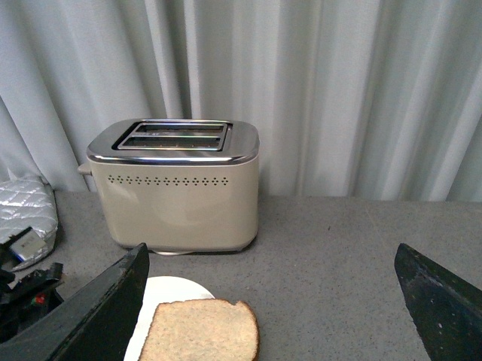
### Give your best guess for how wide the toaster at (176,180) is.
approx. 23.6 cm

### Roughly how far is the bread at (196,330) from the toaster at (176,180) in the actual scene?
approx. 19.3 cm

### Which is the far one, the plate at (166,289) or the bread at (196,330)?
the plate

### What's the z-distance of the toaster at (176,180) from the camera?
approx. 41.6 cm

